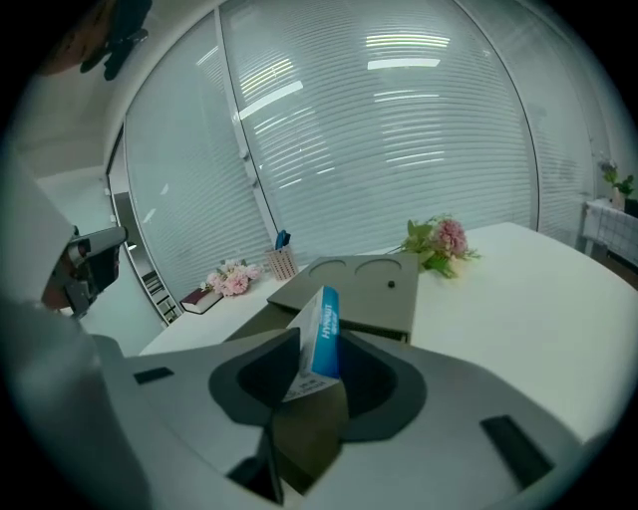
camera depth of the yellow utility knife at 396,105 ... Can't see any yellow utility knife.
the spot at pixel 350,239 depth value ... 47.9 cm.
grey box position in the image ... 364,290
